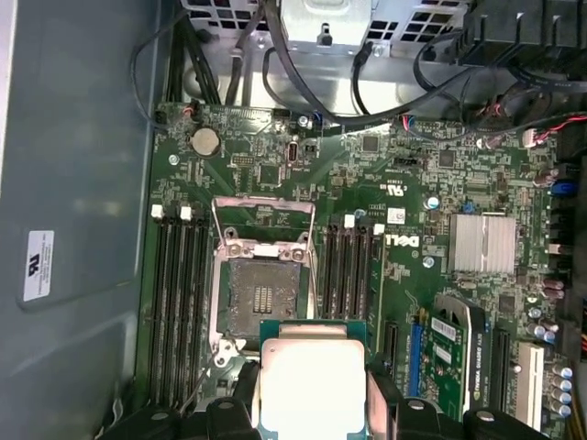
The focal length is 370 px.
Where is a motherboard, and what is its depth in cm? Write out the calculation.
Position in the image: (282, 219)
Endpoints: (144, 252), (555, 285)
Apparent size = sqrt((555 - 144)^2 + (285 - 252)^2) = 412 px
Physical size ≈ 30.5 cm
Depth = focal length * physical size / apparent size = 370 * 30.5 / 412 = 27.4 cm
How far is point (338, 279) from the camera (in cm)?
26.8
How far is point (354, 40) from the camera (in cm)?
19.5
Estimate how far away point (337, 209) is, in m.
0.27
